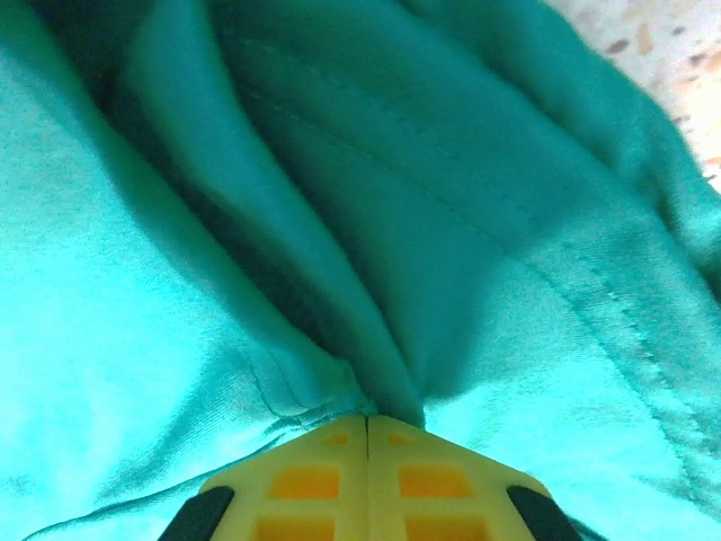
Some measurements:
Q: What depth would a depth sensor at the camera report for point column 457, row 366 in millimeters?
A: Approx. 87 mm
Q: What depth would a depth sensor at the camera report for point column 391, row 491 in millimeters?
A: Approx. 62 mm
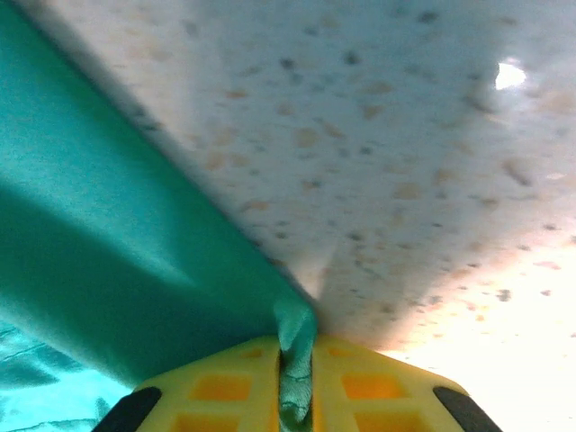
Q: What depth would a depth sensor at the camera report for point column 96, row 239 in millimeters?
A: Approx. 69 mm
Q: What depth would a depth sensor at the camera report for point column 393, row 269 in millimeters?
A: Approx. 70 mm
